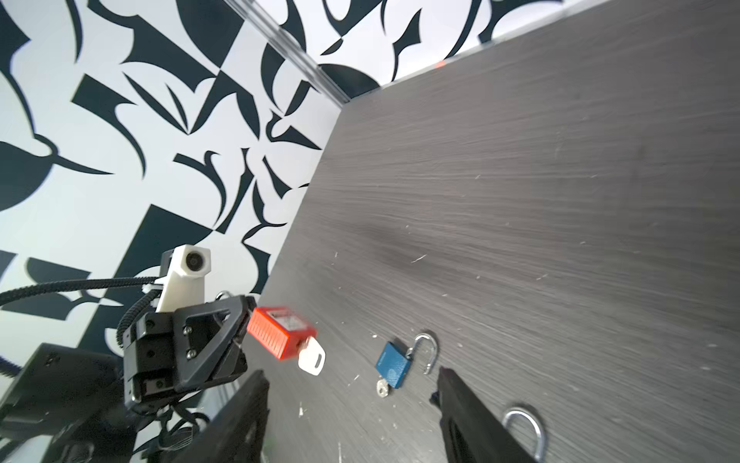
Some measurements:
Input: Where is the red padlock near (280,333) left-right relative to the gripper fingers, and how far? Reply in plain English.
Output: The sideways correction needed to align the end effector with the red padlock near (280,333) is 5.5 centimetres to the left.
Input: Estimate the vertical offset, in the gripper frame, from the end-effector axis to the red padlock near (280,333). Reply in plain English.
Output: The gripper's vertical error to the red padlock near (280,333), expressed in its own frame, is 7.0 centimetres down.
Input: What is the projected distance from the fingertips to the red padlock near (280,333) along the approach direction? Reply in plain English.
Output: Along where the gripper points, the separation between its tips and the red padlock near (280,333) is 8.9 centimetres.
